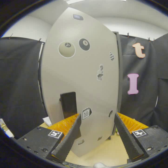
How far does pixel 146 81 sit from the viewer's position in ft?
2.407

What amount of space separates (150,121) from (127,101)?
683 mm

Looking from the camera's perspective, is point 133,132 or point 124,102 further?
point 124,102

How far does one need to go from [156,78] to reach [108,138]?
104.1 centimetres

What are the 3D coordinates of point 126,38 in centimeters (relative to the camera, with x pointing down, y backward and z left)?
(-76.2, -75.1, -57.0)

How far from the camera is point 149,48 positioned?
64.5 centimetres

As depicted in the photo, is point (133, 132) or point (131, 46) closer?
point (133, 132)

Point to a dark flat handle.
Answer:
(68, 104)

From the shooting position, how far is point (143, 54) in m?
0.699

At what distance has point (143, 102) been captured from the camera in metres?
0.766

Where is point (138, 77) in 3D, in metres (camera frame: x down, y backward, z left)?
(-0.095, -0.773, -0.688)

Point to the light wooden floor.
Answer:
(109,151)

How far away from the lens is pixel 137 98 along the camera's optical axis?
79.8 centimetres

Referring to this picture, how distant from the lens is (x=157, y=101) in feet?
2.149

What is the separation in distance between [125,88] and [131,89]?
0.311ft

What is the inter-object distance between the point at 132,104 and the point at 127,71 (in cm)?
51.7

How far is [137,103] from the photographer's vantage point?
2.628 ft

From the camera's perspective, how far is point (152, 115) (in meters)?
0.687
